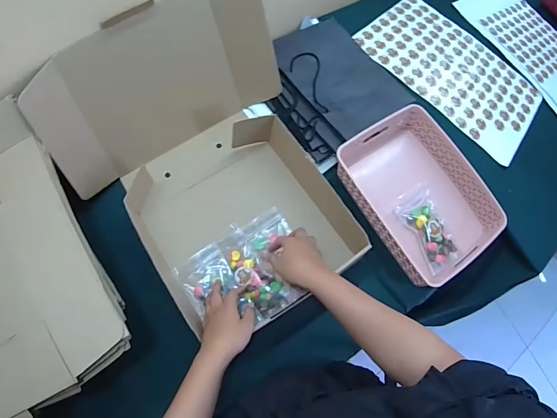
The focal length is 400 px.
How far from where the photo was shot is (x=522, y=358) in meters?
1.36

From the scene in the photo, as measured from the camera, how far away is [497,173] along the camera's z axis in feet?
2.52

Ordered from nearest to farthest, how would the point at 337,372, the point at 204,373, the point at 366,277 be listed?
the point at 204,373, the point at 337,372, the point at 366,277

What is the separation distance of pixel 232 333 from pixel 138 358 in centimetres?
21.9

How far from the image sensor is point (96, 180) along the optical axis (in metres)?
0.71

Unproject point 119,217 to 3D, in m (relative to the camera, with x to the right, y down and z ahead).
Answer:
(-0.312, 0.023, 0.743)

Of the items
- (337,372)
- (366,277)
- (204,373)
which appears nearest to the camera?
(204,373)

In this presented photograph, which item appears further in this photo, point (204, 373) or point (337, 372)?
point (337, 372)

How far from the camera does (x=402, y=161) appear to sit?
811mm

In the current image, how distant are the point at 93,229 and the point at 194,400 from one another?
404mm

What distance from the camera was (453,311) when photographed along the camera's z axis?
0.91 m

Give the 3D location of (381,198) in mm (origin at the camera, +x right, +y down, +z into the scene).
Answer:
(205, -16, 775)

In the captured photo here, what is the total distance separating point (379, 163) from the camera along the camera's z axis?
0.81m

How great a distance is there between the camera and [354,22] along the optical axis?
0.91 m

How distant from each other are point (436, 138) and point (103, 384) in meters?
0.78

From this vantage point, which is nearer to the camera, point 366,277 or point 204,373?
point 204,373

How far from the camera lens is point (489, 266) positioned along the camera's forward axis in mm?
766

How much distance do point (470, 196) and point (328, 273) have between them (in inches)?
16.01

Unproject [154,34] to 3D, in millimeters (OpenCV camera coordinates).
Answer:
(-224, -313, 645)

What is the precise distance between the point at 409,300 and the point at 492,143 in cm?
40.4

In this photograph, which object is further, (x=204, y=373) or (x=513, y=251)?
(x=513, y=251)

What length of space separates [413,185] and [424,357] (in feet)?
1.39

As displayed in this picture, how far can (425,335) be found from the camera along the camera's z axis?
0.46 metres
